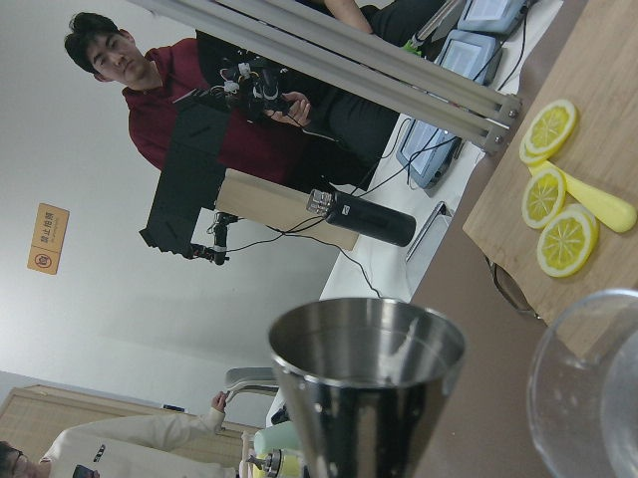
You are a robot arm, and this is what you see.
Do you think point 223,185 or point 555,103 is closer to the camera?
I'd say point 555,103.
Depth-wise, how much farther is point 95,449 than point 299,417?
My estimate is 135.5cm.
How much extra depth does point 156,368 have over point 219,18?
Point 156,368 is 238.3cm farther back.
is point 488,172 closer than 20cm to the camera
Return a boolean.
False
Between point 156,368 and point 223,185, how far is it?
Just about 205.1cm.
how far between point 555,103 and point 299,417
Straight line: 42.4cm.
